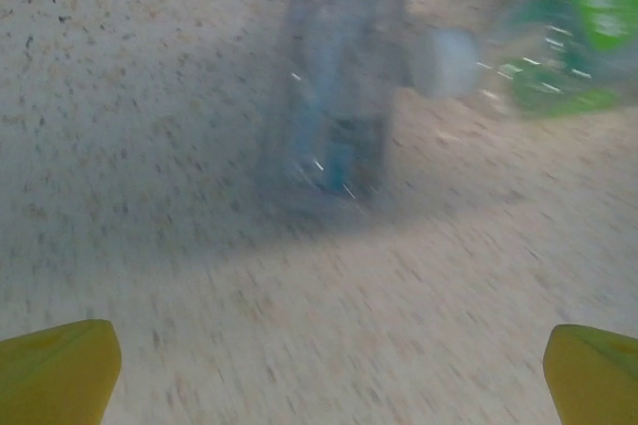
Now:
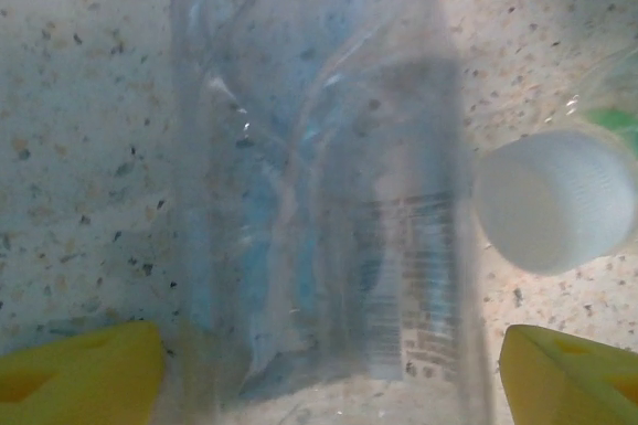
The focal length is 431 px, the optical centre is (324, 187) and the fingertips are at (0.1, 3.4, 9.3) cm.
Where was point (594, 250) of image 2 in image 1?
[450, 80]
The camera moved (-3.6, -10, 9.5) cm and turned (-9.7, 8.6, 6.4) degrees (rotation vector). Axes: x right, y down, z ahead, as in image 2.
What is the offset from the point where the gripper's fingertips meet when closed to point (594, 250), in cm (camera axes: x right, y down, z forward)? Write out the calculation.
Same point in image 1: (450, 80)
Lens distortion: small
Without the rotation = (450, 80) rotated by (9.7, -8.6, -6.4) degrees = (371, -7)
Parallax in y = -7 - 250 = -257 px
Pixels from centre = -7 - 187 = -194 px
Depth = (focal length · move down - pixels from centre · move ahead) / parallax = (431 · (-10) - (-194) · 9.5) / (-257) = (-4310 - (-1843)) / (-257) = -2467 / (-257) = 9.6 cm
Right of the camera = (x - centre x) · depth / focal length = (594 - 324) · 9.6 / 431 = 6.0 cm
Down from the camera = (y - centre y) · depth / focal length = (250 - 187) · 9.6 / 431 = 1.4 cm
Offset = (right, down, depth) - fingertips = (6.0, 1.4, 9.6) - (0.1, 3.4, 9.3) = (5.9, -2.0, 0.3) cm
Between the fingers? no
